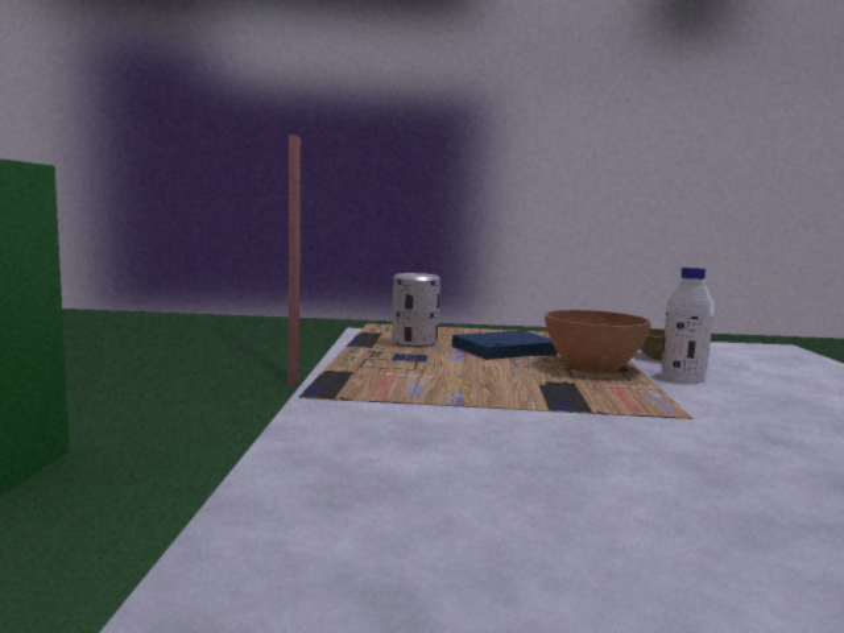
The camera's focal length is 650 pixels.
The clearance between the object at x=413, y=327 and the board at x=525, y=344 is 2.4 centimetres.
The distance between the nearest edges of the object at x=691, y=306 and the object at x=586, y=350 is 1.8 centimetres.
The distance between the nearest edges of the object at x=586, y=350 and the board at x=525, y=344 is 3.5 centimetres.
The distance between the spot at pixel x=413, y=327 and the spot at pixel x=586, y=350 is 27.6 centimetres.
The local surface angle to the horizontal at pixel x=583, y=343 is 67°.
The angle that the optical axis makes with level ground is 9°.
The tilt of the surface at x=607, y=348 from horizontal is 64°.
